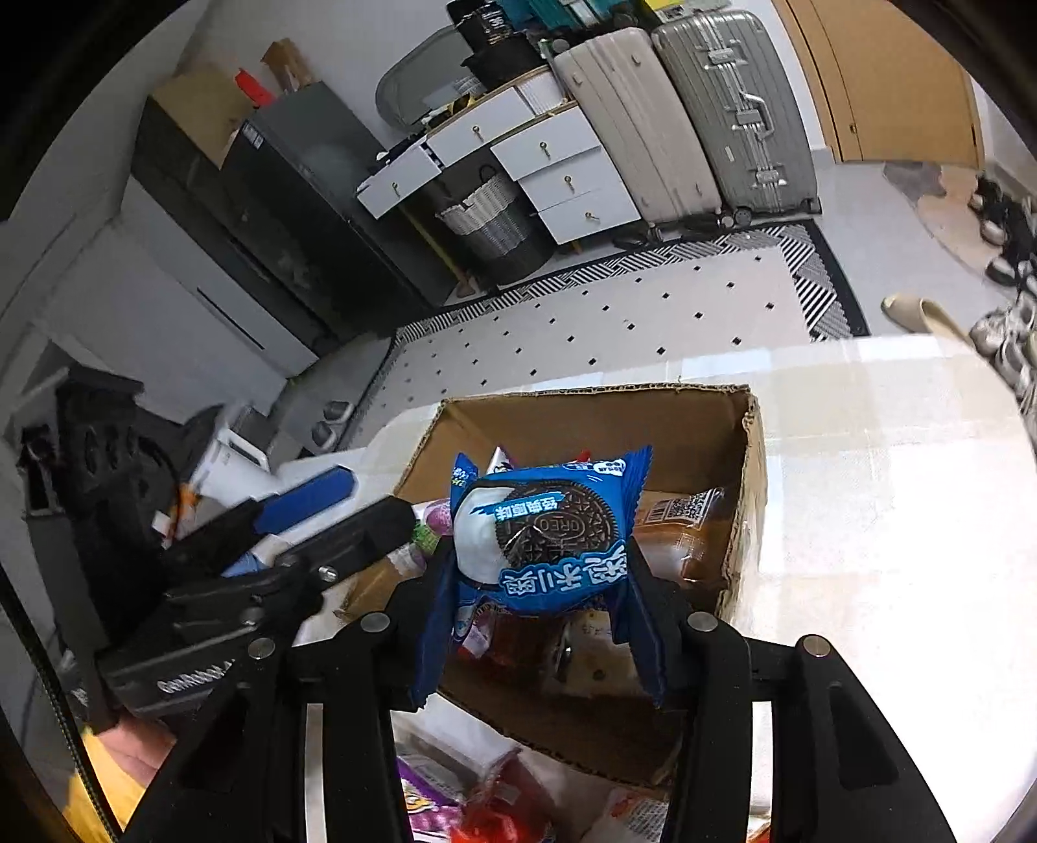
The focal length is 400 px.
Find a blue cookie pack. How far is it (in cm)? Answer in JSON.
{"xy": [542, 537], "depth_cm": 9.9}
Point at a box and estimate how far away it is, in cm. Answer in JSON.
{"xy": [704, 434], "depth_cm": 18.5}
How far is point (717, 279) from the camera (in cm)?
111.4
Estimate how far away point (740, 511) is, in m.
0.130
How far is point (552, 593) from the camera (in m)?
0.098
